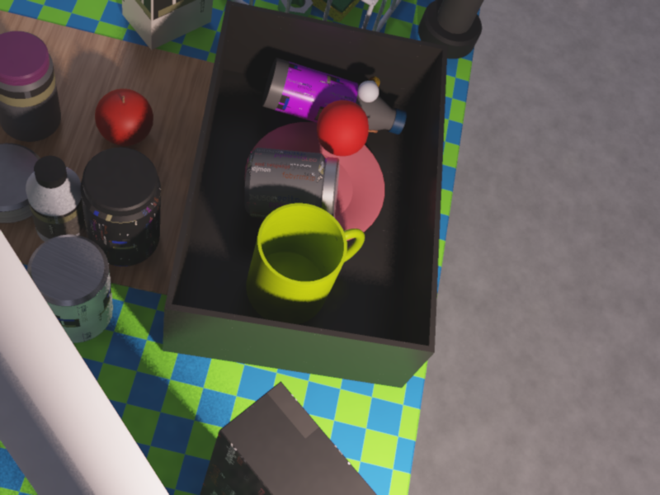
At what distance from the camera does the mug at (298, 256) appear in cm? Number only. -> 95.7
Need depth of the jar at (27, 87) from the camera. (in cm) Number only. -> 87.5
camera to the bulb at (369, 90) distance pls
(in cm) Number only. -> 97.2
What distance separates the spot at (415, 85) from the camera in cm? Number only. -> 104.7
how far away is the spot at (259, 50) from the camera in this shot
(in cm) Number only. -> 101.7
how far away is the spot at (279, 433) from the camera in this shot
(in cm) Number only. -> 57.7
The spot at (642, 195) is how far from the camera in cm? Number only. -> 223.9
